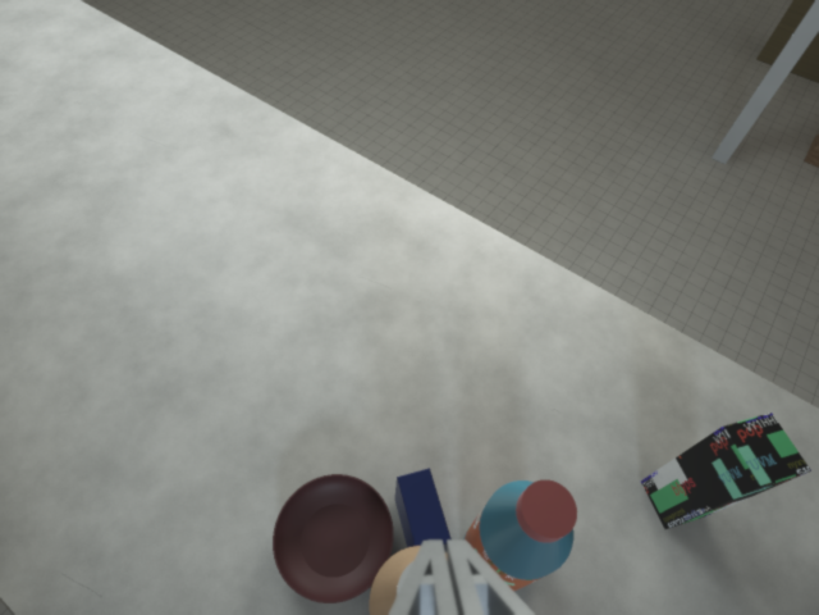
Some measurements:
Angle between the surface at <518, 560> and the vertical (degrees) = 25
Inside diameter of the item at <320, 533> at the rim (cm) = 8.6
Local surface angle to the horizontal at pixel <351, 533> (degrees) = 0
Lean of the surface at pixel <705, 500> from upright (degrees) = 0
